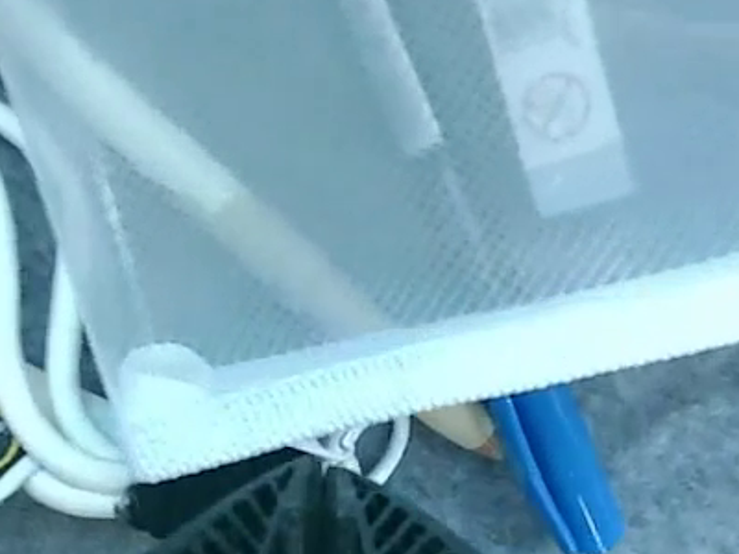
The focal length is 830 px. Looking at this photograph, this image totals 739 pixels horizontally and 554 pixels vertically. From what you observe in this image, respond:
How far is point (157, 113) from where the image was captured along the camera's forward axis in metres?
0.150

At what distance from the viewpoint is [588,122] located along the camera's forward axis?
13.0cm

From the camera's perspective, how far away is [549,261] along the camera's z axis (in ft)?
0.484

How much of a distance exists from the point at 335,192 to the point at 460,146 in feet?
0.077

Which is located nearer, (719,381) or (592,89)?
(592,89)

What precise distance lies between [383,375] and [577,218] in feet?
0.157

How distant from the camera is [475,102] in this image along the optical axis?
0.143 meters

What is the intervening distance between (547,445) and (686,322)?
1.55 inches

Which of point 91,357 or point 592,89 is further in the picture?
point 91,357

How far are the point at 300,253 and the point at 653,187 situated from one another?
63 millimetres

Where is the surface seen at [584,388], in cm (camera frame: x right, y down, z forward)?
(4.1, 2.1, 15.6)

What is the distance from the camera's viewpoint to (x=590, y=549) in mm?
152

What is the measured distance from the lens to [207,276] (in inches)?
6.14

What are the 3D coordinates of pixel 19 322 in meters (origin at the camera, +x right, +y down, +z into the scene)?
(-0.067, 0.009, 0.160)

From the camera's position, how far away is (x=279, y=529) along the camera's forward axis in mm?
110

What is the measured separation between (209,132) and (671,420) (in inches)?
3.95

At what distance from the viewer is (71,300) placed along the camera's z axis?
16.0 centimetres

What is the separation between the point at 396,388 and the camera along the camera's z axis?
124 millimetres

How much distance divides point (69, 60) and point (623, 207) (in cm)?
10.0

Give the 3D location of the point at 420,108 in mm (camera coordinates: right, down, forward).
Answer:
(9, -29, 145)

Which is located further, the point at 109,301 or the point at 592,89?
the point at 109,301
